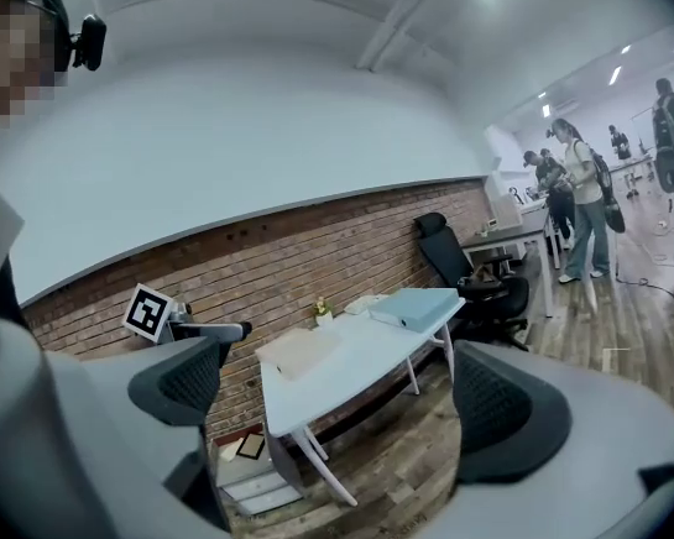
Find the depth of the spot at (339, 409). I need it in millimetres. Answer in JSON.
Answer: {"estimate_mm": 1039}
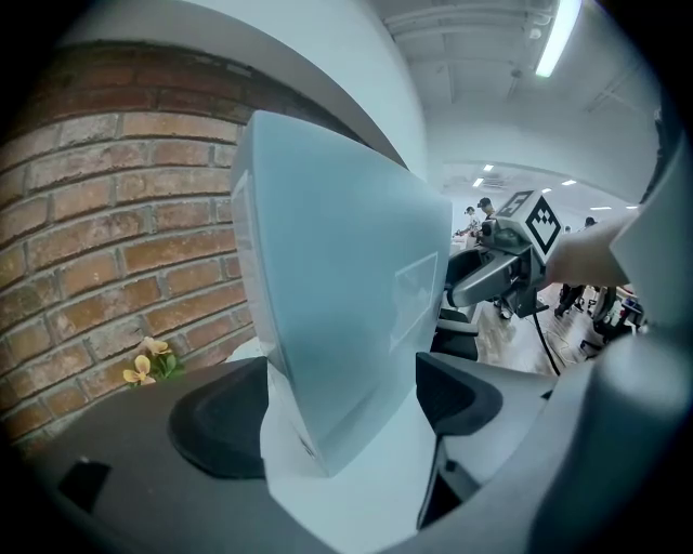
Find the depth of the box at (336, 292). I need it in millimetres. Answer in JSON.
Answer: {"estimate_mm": 62}
